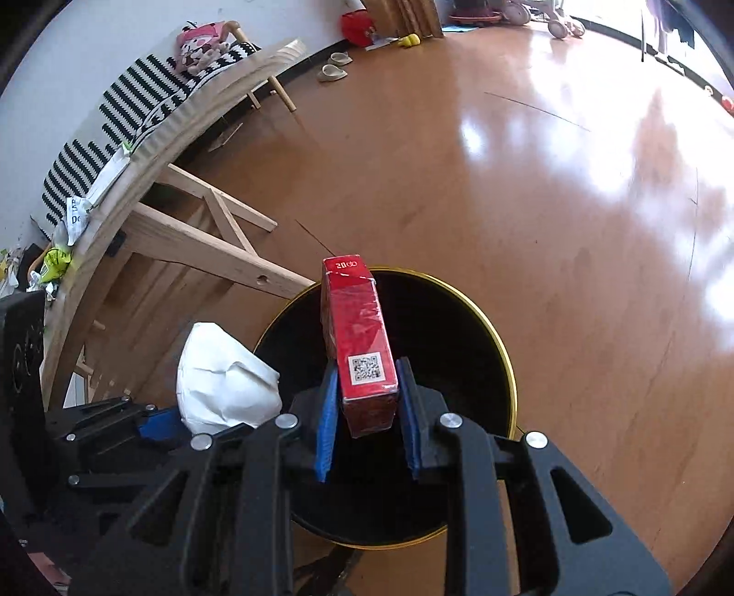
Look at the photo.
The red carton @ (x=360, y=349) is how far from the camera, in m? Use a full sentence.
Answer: From where the picture was taken, the red carton @ (x=360, y=349) is about 0.117 m away.
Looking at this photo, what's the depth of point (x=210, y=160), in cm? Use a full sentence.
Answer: The camera sees point (x=210, y=160) at a depth of 134.1 cm.
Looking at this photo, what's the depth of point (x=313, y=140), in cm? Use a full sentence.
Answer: Seen from the camera, point (x=313, y=140) lies at a depth of 94.5 cm.
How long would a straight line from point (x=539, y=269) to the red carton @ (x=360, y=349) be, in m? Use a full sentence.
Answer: The Euclidean distance from point (x=539, y=269) to the red carton @ (x=360, y=349) measures 0.486 m.
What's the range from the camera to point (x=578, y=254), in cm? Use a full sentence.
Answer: Looking through the camera, point (x=578, y=254) is about 44.7 cm away.
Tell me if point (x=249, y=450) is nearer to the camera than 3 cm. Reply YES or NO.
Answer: NO
